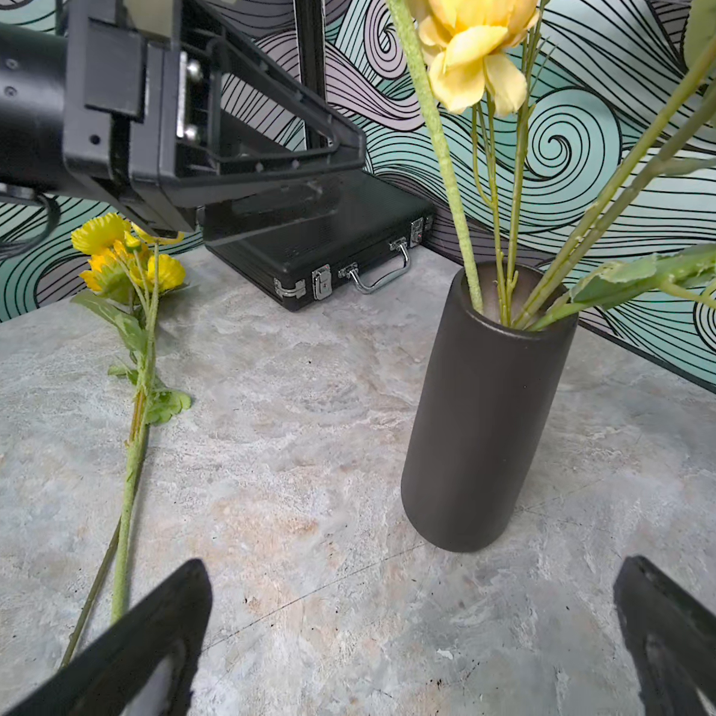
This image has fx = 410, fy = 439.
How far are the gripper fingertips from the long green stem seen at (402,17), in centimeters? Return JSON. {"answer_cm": 20.3}
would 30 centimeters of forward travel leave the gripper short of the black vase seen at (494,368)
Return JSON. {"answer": false}
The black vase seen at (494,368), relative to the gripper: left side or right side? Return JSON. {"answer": "right"}
